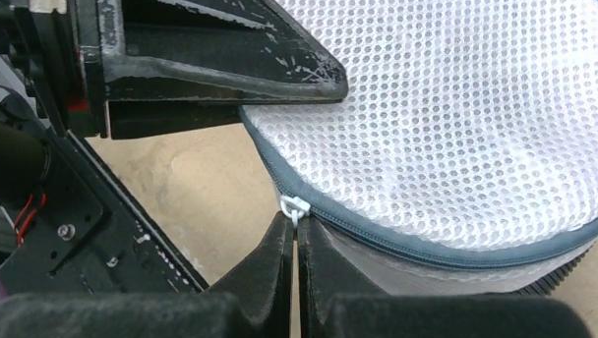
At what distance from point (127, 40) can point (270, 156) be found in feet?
0.178

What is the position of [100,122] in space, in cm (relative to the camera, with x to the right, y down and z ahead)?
(-6.1, -1.4, 13.2)

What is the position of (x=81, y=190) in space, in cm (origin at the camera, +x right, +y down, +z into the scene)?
(-18.4, 1.8, 35.9)

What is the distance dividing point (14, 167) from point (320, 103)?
1.015 ft

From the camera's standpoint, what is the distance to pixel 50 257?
34.7 centimetres

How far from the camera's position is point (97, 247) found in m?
0.342

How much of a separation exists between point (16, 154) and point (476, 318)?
39.8 cm

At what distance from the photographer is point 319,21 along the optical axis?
16.3cm

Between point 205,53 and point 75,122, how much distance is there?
0.154 ft

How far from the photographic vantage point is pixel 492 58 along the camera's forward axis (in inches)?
6.54

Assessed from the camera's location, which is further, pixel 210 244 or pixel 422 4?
pixel 210 244

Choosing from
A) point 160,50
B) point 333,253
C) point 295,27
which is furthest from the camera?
point 295,27

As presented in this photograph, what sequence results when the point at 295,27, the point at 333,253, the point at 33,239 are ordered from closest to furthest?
the point at 333,253, the point at 295,27, the point at 33,239

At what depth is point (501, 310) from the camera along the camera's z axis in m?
0.033

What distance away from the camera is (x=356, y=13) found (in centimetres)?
16.6

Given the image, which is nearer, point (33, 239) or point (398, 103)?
point (398, 103)

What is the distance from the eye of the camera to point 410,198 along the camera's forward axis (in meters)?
0.136

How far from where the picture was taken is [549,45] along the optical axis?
16.8 cm

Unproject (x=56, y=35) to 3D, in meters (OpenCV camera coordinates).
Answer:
(-0.059, -0.033, 0.104)

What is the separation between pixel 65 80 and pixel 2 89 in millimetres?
415

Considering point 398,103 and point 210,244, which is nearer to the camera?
point 398,103

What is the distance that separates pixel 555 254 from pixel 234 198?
23.0 cm

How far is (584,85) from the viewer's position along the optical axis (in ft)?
0.531
